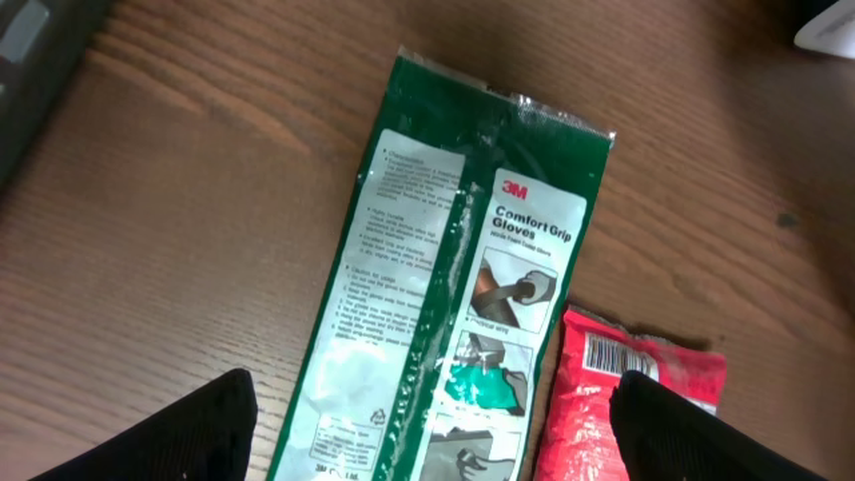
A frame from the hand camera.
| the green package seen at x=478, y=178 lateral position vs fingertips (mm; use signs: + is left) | -28 |
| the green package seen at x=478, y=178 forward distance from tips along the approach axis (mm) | 167 |
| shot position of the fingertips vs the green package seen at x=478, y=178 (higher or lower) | lower |
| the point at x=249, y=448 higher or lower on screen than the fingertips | lower |
